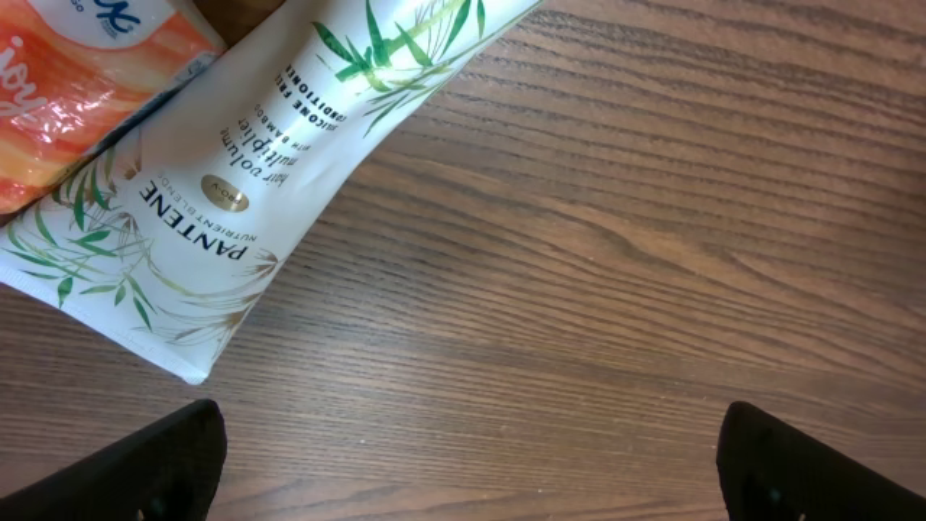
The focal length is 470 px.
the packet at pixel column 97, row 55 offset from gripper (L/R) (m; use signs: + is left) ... 0.090
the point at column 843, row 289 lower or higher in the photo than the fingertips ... higher
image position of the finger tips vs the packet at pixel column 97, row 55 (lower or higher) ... lower
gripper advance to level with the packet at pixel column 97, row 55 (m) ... 0.054
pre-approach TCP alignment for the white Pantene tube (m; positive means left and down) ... 0.087, -0.018
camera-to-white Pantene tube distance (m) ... 0.131
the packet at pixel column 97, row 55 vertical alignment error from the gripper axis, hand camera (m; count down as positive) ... -0.067
